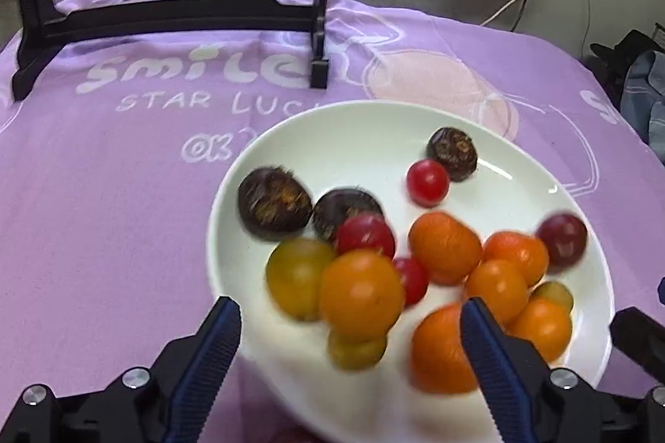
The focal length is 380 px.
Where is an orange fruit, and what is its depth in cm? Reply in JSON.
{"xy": [445, 245], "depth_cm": 19.6}
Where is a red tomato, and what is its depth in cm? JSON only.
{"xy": [428, 182], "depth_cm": 24.6}
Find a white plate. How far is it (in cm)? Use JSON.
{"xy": [363, 143], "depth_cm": 27.7}
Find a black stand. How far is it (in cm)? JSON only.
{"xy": [49, 29], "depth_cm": 30.0}
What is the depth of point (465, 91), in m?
0.37
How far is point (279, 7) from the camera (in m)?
0.35
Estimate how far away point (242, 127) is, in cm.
28.6
